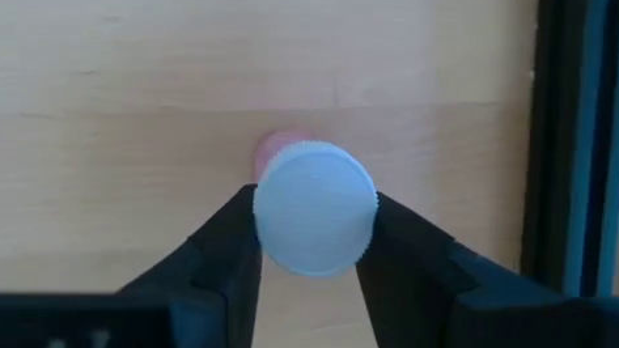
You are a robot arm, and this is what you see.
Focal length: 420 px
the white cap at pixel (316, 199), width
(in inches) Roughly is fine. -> 1
